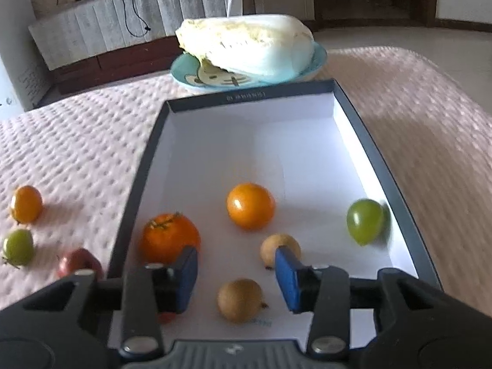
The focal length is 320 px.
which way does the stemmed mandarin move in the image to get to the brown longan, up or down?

Down.

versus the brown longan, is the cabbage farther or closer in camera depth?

Farther.

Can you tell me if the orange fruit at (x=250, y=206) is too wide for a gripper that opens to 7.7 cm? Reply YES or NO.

NO.

